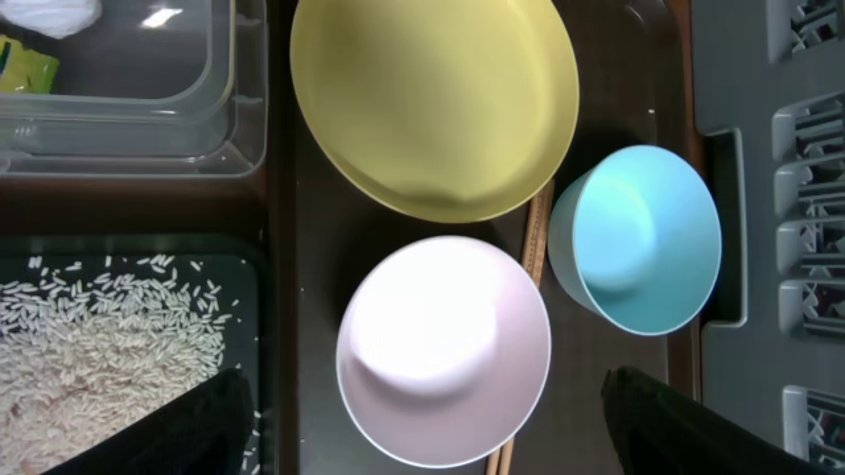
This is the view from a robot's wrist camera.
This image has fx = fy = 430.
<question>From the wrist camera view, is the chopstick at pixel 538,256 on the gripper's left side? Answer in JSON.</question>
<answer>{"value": false}</answer>
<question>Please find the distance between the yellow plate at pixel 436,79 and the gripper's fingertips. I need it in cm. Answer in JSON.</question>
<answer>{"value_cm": 22.6}</answer>
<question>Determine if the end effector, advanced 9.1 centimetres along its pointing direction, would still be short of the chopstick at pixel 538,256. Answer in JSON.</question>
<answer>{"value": true}</answer>
